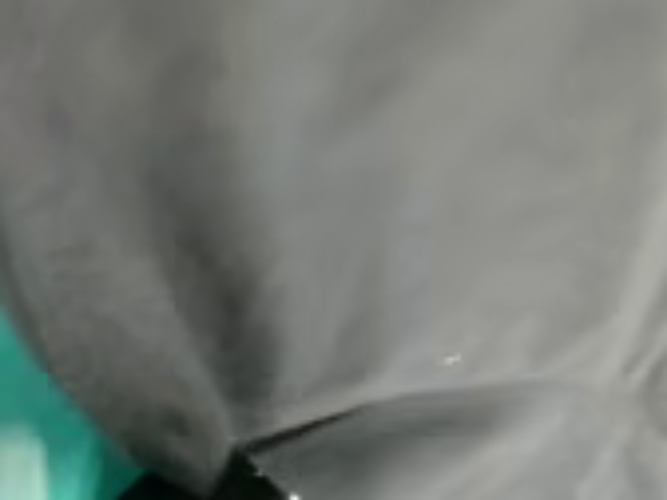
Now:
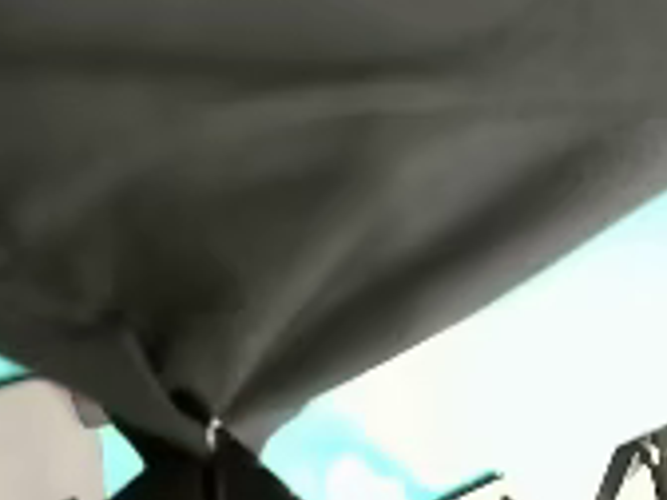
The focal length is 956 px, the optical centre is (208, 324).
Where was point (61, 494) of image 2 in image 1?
out of view
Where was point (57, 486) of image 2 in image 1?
out of view
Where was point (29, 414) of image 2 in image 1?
out of view
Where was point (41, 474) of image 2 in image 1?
out of view
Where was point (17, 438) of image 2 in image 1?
out of view
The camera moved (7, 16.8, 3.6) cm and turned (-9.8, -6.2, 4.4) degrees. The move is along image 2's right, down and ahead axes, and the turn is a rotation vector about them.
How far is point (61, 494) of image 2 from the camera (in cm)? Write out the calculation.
Match in image 1: out of view, so can't triangulate
Estimated depth ≈ 32.5 cm
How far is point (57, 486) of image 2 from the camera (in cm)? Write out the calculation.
Match in image 1: out of view, so can't triangulate
Estimated depth ≈ 32.2 cm
